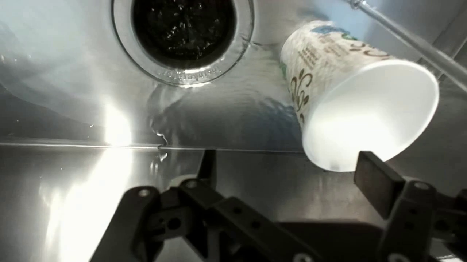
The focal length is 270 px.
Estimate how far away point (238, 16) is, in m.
0.238
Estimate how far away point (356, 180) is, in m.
0.160
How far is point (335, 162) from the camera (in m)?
0.186
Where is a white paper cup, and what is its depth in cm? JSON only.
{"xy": [365, 94], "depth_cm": 16.1}
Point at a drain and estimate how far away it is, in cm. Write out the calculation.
Position in the image: (184, 27)
Opposite edges: (135, 34), (233, 34)
Apparent span = 233 - 135 = 98 px
True span: about 8.7 cm
Depth = focal length * true span / apparent span = 270 * 8.7 / 98 = 24.0 cm
